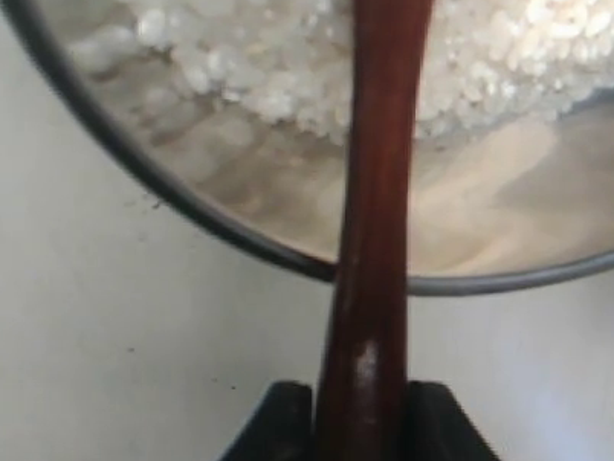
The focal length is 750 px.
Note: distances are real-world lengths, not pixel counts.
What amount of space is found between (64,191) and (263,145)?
0.221 ft

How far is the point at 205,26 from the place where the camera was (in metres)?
0.097

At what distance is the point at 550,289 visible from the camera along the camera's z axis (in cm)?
23.9

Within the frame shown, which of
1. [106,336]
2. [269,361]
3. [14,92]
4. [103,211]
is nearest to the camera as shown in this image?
[14,92]

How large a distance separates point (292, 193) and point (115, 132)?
0.111 ft

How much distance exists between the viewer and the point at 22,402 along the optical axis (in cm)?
21.0

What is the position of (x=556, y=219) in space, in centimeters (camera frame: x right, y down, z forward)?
(4.1, -0.2, 12.2)

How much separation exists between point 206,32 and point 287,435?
0.053 metres

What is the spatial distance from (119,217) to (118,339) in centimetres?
4.3

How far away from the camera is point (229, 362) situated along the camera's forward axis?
0.731ft

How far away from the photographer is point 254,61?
10.4 cm

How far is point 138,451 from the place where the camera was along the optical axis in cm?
24.1

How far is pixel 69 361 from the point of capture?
20.3 cm

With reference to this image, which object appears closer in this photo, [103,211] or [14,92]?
[14,92]

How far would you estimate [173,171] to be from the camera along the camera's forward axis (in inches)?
3.57

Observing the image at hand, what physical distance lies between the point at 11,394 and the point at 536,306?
15.9 cm

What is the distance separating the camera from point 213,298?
0.201m

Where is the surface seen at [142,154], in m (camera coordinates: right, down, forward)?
(-0.018, -0.008, 0.085)

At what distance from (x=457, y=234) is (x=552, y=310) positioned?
14.5 cm

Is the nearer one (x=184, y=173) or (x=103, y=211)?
(x=184, y=173)

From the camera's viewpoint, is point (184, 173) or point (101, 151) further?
point (101, 151)

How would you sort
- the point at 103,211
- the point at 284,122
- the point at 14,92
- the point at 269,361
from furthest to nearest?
the point at 269,361 > the point at 103,211 > the point at 14,92 > the point at 284,122

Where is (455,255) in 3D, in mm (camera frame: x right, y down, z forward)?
(23, 4, 115)
